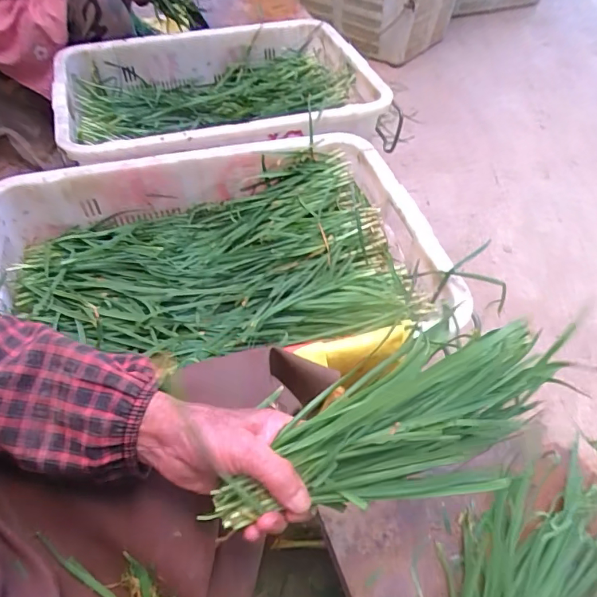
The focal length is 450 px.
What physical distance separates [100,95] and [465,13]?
1.850 meters

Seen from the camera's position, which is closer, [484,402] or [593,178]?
[484,402]

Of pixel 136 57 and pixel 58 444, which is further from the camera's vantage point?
pixel 136 57

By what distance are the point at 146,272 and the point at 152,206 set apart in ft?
0.536

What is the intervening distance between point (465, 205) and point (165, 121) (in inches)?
33.09

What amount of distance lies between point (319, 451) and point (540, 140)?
155.9 centimetres

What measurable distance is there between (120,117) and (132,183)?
0.333 meters

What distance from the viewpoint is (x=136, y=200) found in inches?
32.90

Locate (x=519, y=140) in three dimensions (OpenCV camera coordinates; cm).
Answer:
(72.4, -51.9, 151.3)

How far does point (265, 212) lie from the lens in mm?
834

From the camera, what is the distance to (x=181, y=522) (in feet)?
1.364

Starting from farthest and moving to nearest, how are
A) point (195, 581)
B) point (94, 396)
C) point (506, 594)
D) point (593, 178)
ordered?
point (593, 178), point (506, 594), point (195, 581), point (94, 396)

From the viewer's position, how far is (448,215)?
4.279 feet

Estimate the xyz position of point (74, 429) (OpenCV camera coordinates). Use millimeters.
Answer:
(-173, 102, 345)

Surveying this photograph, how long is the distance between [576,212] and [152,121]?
1.185 m

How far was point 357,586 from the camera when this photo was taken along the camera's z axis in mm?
477

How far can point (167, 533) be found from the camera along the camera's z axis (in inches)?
16.21

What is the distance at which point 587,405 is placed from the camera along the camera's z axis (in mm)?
930

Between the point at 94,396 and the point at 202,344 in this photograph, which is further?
the point at 202,344

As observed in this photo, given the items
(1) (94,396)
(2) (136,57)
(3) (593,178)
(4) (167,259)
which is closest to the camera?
(1) (94,396)

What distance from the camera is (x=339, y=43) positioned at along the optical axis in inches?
44.79

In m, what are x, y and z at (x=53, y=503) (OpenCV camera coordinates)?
(-0.223, 0.186, 0.403)

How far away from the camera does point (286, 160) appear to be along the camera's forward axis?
836mm
